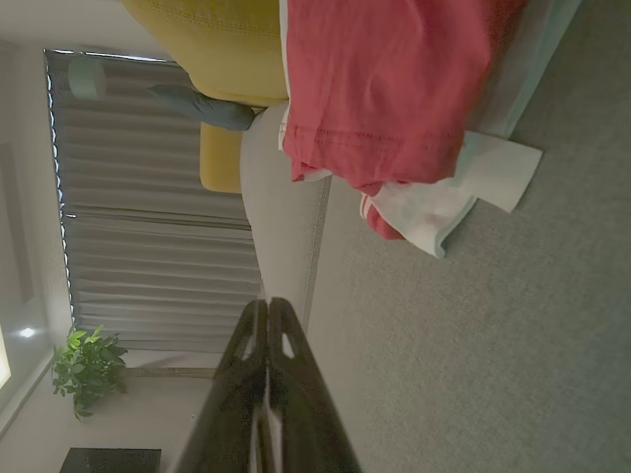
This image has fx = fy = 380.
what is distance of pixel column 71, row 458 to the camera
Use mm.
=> 2486 millimetres
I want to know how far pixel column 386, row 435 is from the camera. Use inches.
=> 9.3 inches
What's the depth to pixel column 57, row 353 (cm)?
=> 320.8 centimetres
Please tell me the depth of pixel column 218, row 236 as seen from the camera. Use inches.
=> 154.0 inches
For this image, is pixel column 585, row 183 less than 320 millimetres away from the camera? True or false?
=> True
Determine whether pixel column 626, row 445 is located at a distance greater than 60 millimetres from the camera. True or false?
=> True
